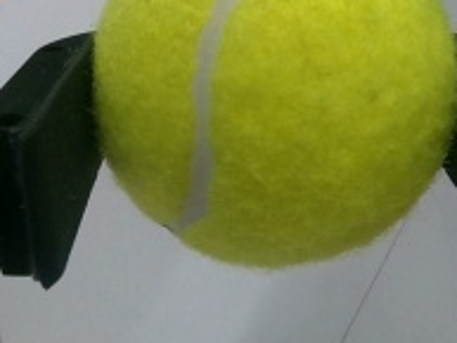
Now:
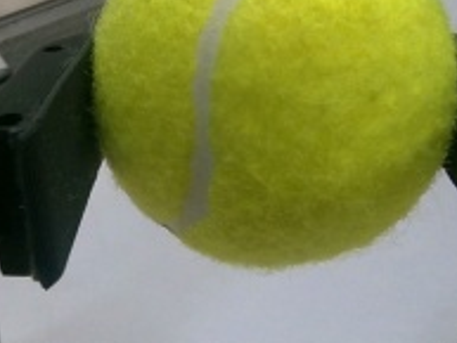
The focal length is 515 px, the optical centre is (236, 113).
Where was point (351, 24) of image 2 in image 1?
moved
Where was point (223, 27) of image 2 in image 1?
moved
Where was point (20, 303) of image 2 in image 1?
out of view
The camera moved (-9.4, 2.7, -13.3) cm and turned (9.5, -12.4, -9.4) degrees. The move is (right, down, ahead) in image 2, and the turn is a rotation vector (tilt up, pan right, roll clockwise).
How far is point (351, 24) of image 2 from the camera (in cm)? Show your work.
Same point in image 1: it moved, so can't triangulate
Depth ≈ 7.8 cm
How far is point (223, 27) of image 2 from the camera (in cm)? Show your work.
Same point in image 1: it moved, so can't triangulate
Depth ≈ 7.7 cm
